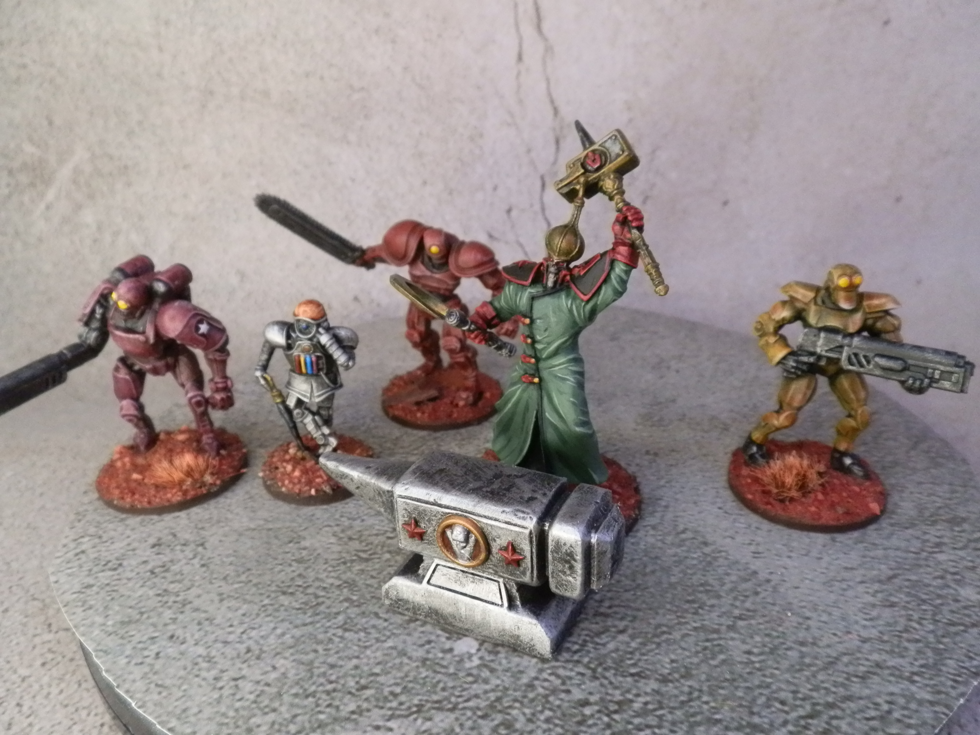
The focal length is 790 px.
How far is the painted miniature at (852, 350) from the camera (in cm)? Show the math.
Edges: (897, 300), (752, 510)
True span ≈ 5.1 cm
Apparent span = √((897 - 752)² + (510 - 300)²) = 255 px
Depth = focal length · true span / apparent span = 790 · 5.1 / 255 = 15.8 cm
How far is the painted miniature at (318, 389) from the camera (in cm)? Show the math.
Edges: (306, 299), (319, 504)
True span ≈ 4.3 cm
Apparent span = √((319 - 306)² + (504 - 299)²) = 205 px
Depth = focal length · true span / apparent span = 790 · 4.3 / 205 = 16.6 cm
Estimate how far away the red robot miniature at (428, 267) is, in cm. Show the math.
Edges: (269, 194), (414, 428)
True span ≈ 6.7 cm
Apparent span = √((414 - 269)² + (428 - 194)²) = 275 px
Depth = focal length · true span / apparent span = 790 · 6.7 / 275 = 19.2 cm
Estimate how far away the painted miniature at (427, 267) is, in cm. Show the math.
Edges: (284, 200), (427, 430)
True span ≈ 6.6 cm
Apparent span = √((427 - 284)² + (430 - 200)²) = 271 px
Depth = focal length · true span / apparent span = 790 · 6.6 / 271 = 19.2 cm
